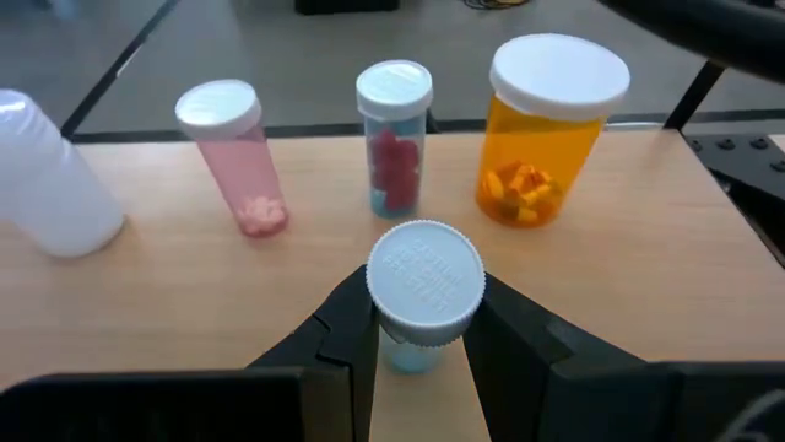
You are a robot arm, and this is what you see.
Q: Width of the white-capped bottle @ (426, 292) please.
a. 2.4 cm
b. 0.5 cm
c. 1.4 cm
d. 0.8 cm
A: a
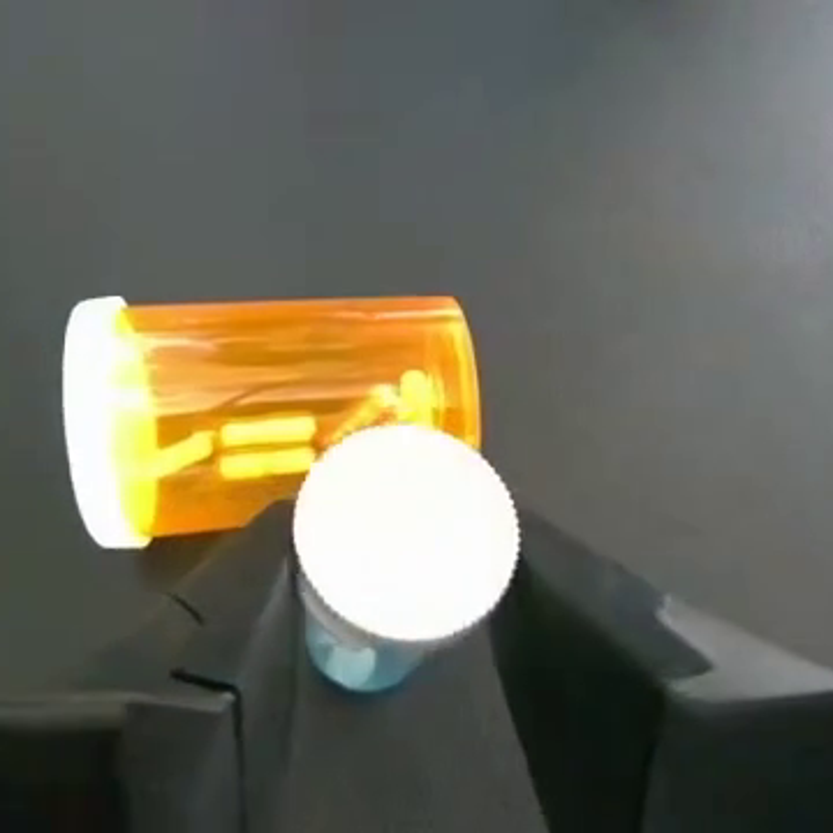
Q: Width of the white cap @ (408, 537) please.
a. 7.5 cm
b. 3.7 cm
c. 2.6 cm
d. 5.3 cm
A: c
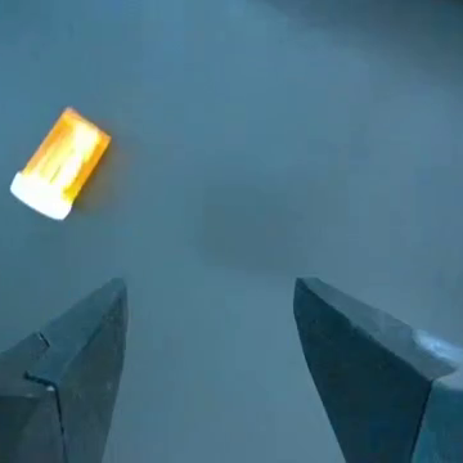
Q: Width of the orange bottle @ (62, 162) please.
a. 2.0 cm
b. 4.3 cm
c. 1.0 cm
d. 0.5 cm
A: b
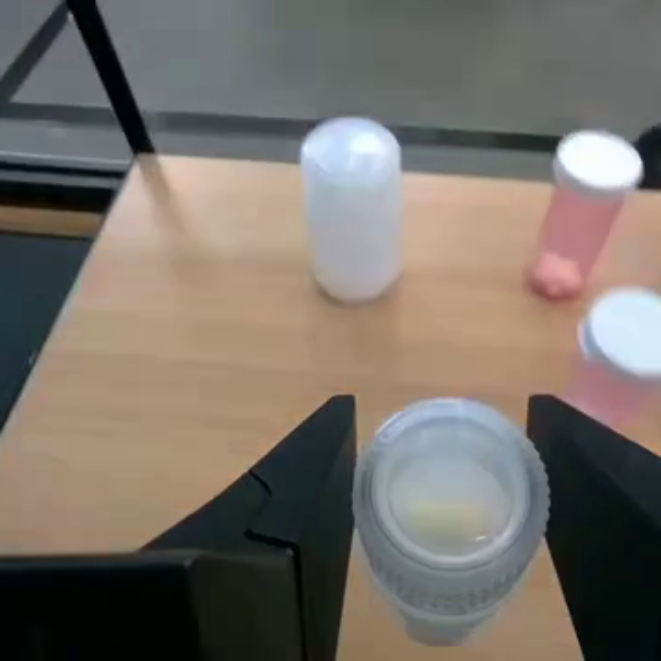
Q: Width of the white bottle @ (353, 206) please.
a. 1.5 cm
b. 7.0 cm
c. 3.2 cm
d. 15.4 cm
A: c
